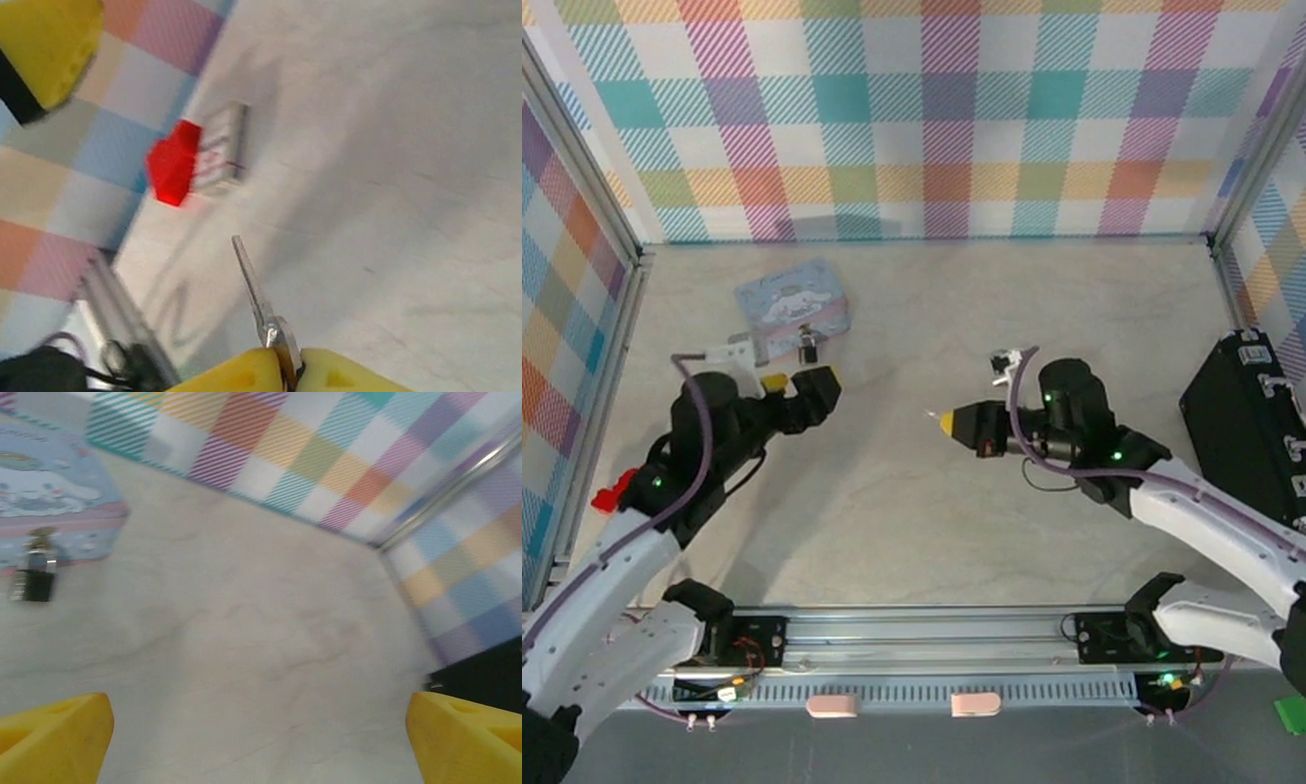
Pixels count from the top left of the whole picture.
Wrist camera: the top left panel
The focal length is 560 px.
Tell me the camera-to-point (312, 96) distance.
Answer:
19 inches
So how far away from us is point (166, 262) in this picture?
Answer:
23 inches
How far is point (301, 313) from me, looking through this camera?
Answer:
16 inches
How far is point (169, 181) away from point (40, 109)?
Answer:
12 inches
